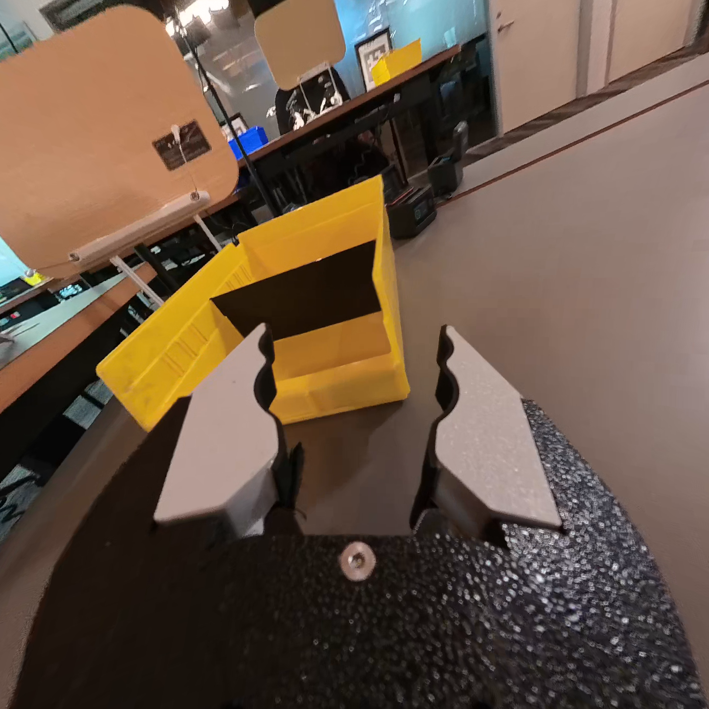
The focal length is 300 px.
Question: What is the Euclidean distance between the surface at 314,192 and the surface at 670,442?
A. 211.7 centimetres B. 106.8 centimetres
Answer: A. 211.7 centimetres

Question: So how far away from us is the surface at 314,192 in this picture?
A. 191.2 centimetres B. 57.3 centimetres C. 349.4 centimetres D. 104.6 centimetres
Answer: A. 191.2 centimetres

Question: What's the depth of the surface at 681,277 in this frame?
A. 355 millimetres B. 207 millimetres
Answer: B. 207 millimetres

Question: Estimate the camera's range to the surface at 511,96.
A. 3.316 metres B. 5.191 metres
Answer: A. 3.316 metres

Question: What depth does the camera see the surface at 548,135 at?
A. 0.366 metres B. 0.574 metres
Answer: B. 0.574 metres

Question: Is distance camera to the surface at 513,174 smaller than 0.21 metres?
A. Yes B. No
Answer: B. No

